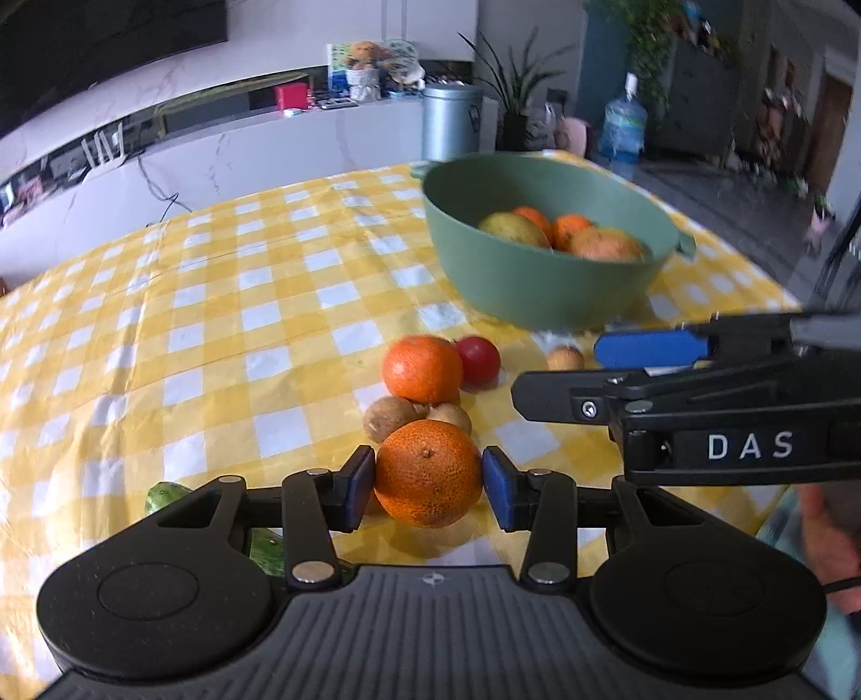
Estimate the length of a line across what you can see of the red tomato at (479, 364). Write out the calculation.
Real size ≈ 3.4 cm
Edge pixels: (474, 335), (485, 390)
Size in pixels = √((485 - 474)² + (390 - 335)²) = 56 px
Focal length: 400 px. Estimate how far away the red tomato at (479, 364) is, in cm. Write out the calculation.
Depth = focal length × real size / size in pixels = 400 × 3.4 / 56 = 24.3 cm
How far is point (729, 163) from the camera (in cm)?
260.3
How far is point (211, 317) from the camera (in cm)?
28.1
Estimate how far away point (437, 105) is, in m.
1.350
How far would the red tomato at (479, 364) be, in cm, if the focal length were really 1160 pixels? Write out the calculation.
Depth = focal length × real size / size in pixels = 1160 × 3.4 / 56 = 70.4 cm
